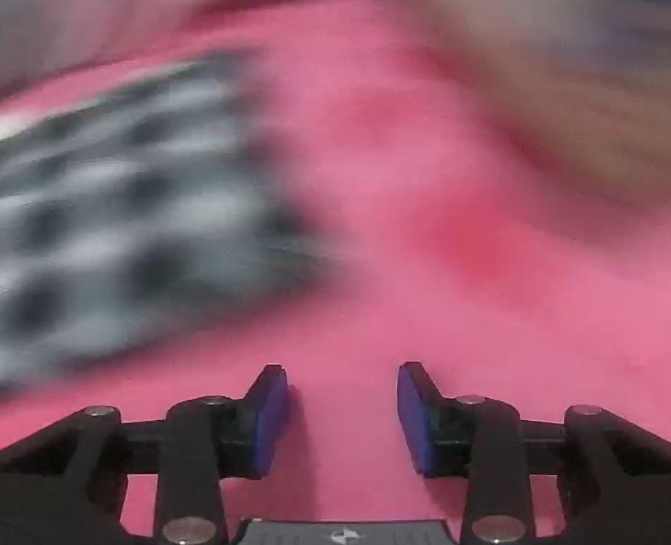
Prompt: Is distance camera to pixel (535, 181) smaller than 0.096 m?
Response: nope

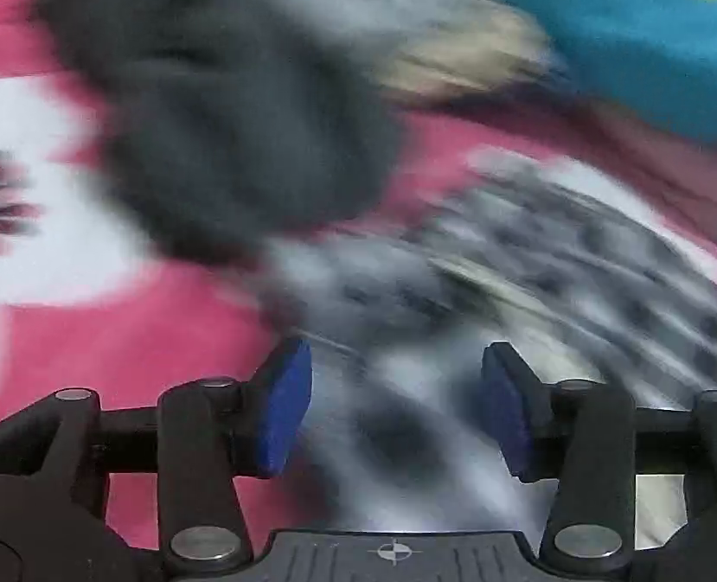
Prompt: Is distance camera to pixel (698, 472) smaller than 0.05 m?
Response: nope

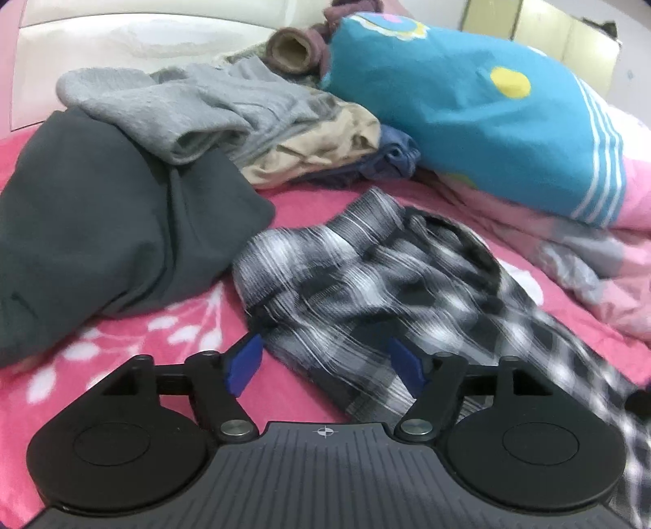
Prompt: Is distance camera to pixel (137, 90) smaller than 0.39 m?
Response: yep

